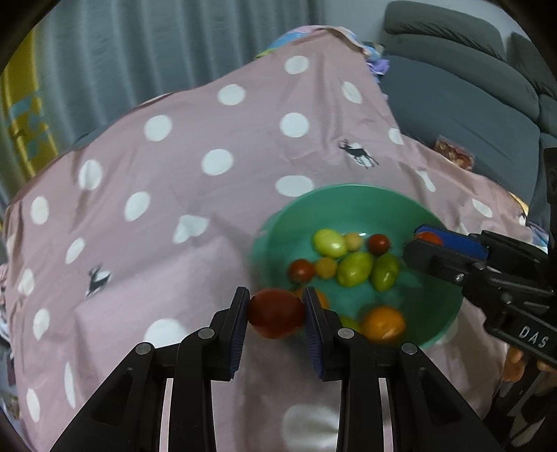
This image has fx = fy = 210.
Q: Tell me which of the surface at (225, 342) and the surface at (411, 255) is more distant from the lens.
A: surface at (411, 255)
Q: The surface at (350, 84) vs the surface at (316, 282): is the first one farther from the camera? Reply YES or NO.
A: YES
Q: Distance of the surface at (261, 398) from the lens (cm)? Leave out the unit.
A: 16.0
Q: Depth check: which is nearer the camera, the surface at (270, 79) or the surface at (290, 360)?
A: surface at (290, 360)
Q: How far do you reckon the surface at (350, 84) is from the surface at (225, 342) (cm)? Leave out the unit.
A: 60.6
